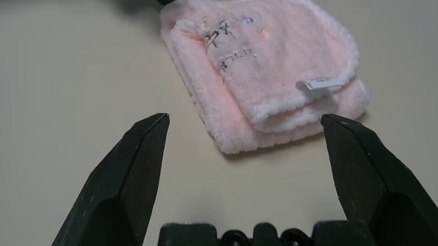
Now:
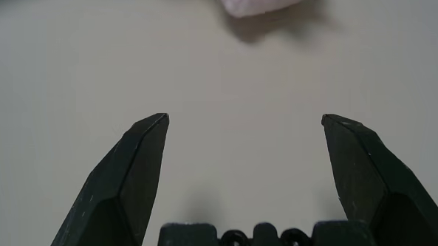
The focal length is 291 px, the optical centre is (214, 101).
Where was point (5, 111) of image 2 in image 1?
[34, 86]
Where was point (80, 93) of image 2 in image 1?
[99, 72]
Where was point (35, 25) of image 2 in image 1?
[47, 13]
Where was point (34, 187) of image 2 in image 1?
[71, 145]
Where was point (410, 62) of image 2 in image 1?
[376, 49]
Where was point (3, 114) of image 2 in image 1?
[33, 89]
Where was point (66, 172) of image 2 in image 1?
[96, 134]
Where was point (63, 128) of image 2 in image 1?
[88, 100]
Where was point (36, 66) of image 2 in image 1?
[55, 49]
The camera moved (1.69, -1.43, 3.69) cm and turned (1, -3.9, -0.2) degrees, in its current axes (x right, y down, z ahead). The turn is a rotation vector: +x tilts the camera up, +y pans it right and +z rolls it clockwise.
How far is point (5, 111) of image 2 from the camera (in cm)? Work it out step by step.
Same point in image 1: (34, 86)
Lens distortion: small
Without the rotation = (34, 86) rotated by (-1, 3.9, 0.2) degrees = (60, 91)
Parallax in x = 60 - 5 = 55 px
Pixels from centre = 60 - 214 = -154 px
Depth = (focal length · move right - pixels from centre · move ahead) / parallax = (291 · 1.69 - (-154) · 3.69) / 55 = (491.79 - (-568.26)) / 55 = 1060.05 / 55 = 19.3 cm
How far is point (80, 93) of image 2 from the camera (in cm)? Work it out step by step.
Same point in image 1: (99, 72)
Lens distortion: small
Without the rotation = (99, 72) rotated by (-1, 3.9, 0.2) degrees = (122, 77)
Parallax in x = 122 - 80 = 42 px
Pixels from centre = 122 - 214 = -92 px
Depth = (focal length · move right - pixels from centre · move ahead) / parallax = (291 · 1.69 - (-92) · 3.69) / 42 = (491.79 - (-339.48)) / 42 = 831.27 / 42 = 19.8 cm
